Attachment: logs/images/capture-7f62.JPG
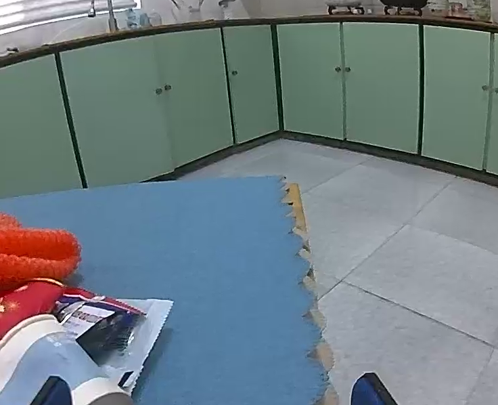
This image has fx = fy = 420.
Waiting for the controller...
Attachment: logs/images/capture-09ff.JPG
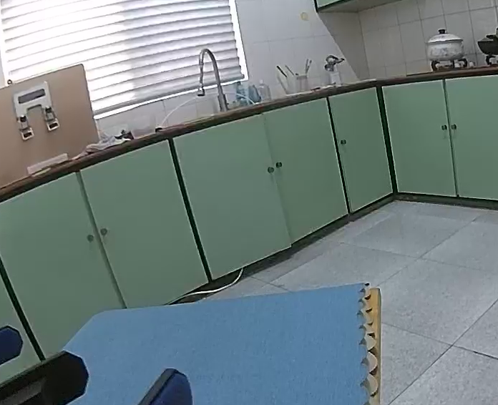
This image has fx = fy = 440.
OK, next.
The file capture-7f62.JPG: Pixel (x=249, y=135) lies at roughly 2.46 metres from the camera.
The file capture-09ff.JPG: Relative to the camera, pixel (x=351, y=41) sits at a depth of 3.12 metres.
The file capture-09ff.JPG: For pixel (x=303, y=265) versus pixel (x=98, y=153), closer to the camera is pixel (x=98, y=153).
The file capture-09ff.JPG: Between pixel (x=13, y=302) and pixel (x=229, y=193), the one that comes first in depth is pixel (x=13, y=302).
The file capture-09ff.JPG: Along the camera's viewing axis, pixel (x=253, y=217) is 2.14 metres out.
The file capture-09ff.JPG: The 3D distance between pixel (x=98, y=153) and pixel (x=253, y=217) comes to 0.81 metres.
